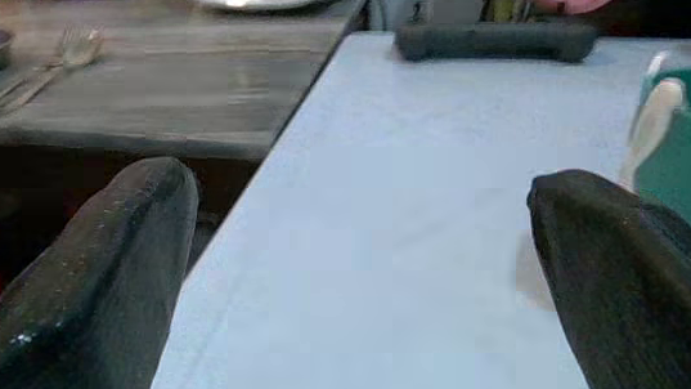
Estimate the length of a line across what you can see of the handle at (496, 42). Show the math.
True size ≈ 19.9 cm
Endpoints: (396, 42), (595, 42)
Size in the image = 595 - 396 = 199 px
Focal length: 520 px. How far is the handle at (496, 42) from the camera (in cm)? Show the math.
Distance = focal length * true size / size in the image = 520 * 19.9 / 199 = 52.0 cm
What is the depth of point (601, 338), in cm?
7.7
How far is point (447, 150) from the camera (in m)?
0.375
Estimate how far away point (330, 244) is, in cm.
28.1
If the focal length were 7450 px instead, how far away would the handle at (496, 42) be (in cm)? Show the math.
Distance = focal length * true size / size in the image = 7450 * 19.9 / 199 = 745.0 cm
